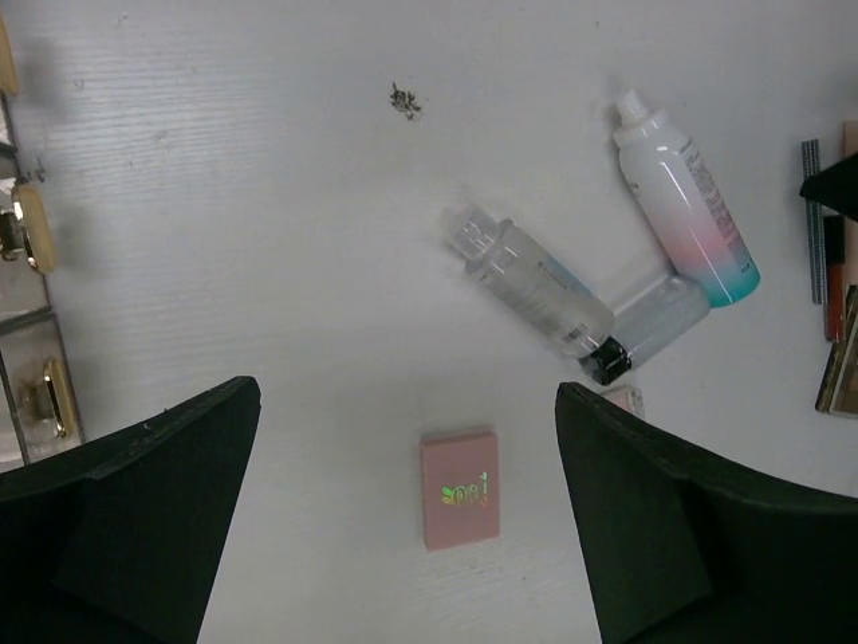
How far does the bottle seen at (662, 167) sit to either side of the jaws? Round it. Right 15 centimeters
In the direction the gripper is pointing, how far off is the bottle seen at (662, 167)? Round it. 20 centimeters
